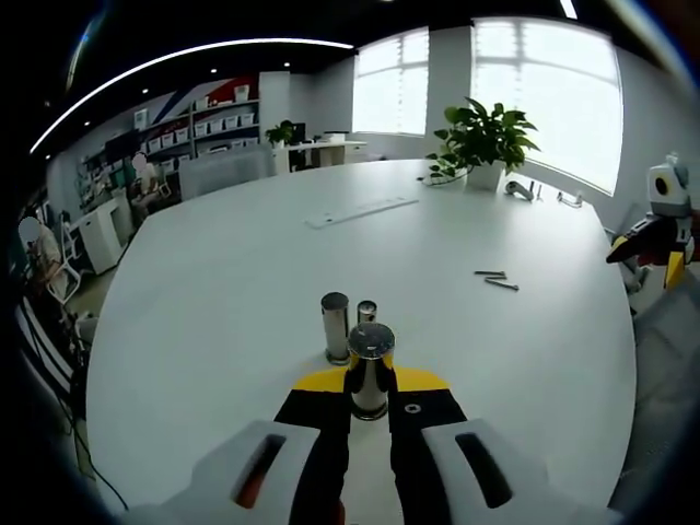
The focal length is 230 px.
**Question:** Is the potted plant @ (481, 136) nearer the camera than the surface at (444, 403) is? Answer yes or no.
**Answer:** no

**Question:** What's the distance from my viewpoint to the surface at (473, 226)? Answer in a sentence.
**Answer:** From the viewpoint of this photo, the surface at (473, 226) is 0.443 m away.

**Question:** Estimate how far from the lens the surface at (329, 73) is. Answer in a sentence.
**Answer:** The surface at (329, 73) appears at a camera distance of 3.659 m.

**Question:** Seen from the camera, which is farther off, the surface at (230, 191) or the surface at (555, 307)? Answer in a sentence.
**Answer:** In this photo, of the surface at (230, 191) and the surface at (555, 307), the more distant one is the surface at (230, 191).

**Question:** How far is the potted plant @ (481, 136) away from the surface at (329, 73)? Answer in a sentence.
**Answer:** In the real scene, the potted plant @ (481, 136) and the surface at (329, 73) are separated by 4.927 m, point to point.

